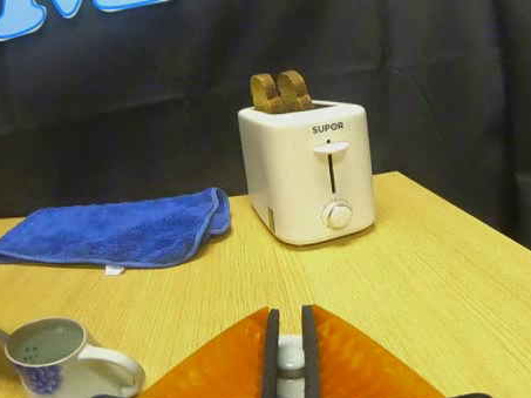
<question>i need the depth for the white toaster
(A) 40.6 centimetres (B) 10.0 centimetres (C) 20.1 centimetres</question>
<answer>(A) 40.6 centimetres</answer>
